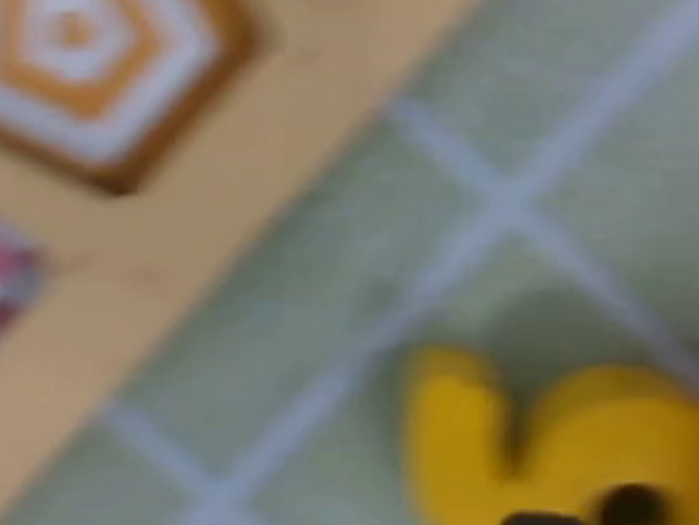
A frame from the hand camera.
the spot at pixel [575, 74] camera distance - 153 millimeters
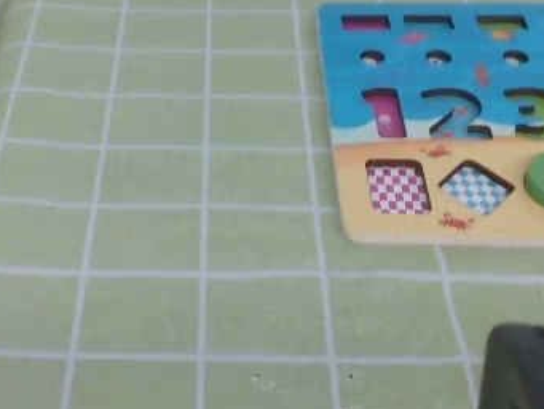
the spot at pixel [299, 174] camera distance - 444 millimeters
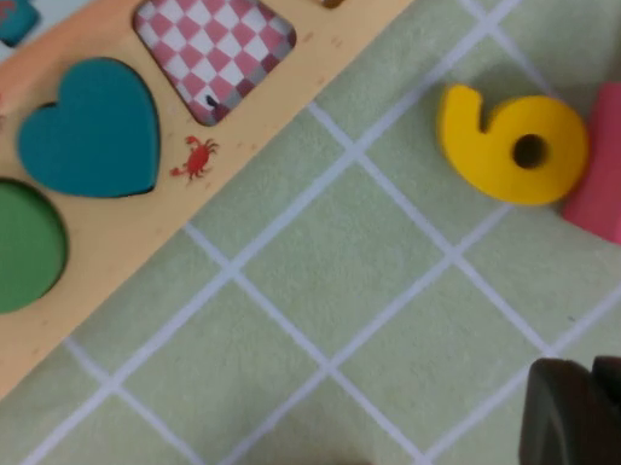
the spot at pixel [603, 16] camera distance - 192 millimeters
